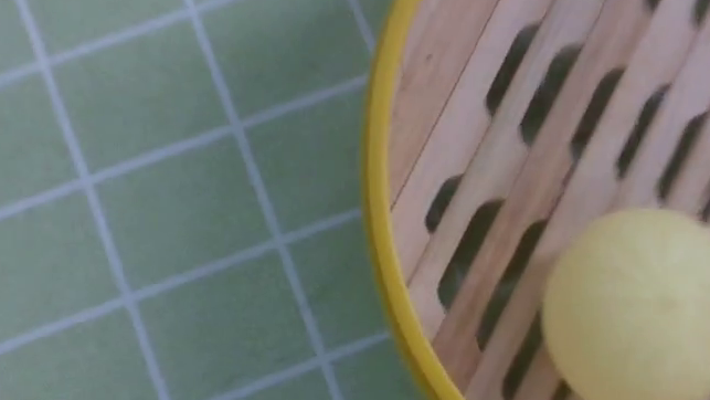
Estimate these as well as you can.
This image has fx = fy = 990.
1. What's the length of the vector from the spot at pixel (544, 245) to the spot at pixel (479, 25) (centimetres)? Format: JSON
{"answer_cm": 7.1}
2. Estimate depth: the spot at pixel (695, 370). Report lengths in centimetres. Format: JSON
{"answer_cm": 26.6}
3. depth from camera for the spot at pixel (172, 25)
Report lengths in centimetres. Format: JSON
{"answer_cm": 34.6}
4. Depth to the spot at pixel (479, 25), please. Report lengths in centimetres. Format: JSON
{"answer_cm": 30.6}
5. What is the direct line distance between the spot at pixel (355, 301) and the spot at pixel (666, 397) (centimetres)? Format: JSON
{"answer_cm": 10.6}
